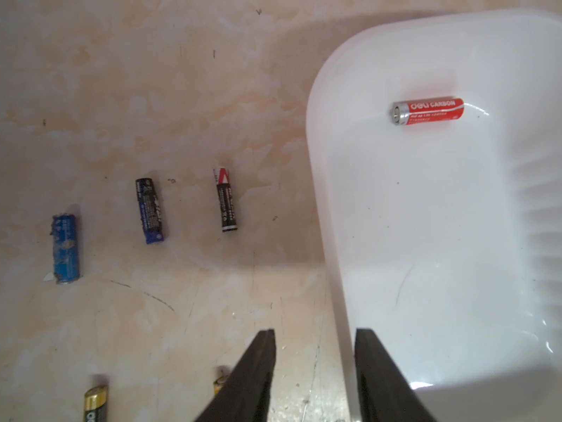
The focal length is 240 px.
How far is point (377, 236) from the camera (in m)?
0.171
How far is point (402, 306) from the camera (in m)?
0.167
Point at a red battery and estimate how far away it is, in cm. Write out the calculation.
Pixel: (427, 111)
Edges: (390, 114), (464, 107)
Size in the image = sqrt((464 - 390)^2 + (114 - 107)^2) = 74 px
Physical size: about 5.1 cm
Distance from the camera = focal length * physical size / size in the image = 240 * 5.1 / 74 = 16.5 cm
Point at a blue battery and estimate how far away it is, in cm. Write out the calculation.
Pixel: (65, 250)
Edges: (63, 214), (67, 282)
Size in the image = sqrt((67 - 63)^2 + (282 - 214)^2) = 68 px
Physical size: about 4.2 cm
Distance from the camera = focal length * physical size / size in the image = 240 * 4.2 / 68 = 14.8 cm
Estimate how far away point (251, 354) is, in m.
0.079
